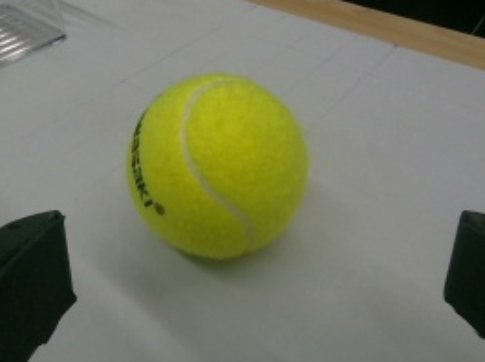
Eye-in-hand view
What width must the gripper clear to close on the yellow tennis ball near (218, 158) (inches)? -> 2.3
